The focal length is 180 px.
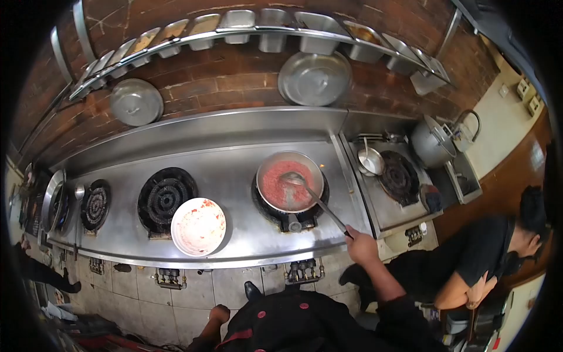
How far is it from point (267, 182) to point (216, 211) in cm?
23.7

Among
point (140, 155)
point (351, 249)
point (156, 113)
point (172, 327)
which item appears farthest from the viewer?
point (172, 327)

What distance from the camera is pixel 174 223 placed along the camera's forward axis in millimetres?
600

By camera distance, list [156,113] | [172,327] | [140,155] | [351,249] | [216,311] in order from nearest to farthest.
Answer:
[351,249] → [216,311] → [156,113] → [140,155] → [172,327]

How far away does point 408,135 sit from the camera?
1006 millimetres

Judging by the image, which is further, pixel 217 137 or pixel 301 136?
pixel 301 136

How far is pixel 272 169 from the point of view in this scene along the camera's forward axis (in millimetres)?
768

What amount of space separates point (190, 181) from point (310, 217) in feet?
1.835

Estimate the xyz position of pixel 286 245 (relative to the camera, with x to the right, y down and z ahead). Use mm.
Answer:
(18, 234, 675)

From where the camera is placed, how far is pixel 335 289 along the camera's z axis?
1.240 m

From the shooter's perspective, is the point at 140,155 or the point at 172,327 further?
the point at 172,327

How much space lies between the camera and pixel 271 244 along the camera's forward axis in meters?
0.675

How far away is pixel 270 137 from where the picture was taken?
887mm

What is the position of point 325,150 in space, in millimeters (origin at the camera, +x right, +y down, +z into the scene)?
(226, -181, 913)

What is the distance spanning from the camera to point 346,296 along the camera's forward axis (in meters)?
1.195

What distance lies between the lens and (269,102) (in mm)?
773

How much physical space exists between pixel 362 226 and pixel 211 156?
763mm

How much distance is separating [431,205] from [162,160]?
150.2 cm

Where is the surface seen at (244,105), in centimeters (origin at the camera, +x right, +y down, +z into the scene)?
(-17.4, -36.4, 76.0)

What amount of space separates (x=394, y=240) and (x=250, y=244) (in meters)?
1.372

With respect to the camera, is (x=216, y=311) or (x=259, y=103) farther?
(x=259, y=103)

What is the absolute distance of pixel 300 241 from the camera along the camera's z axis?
685 mm

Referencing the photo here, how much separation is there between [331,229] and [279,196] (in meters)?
0.261
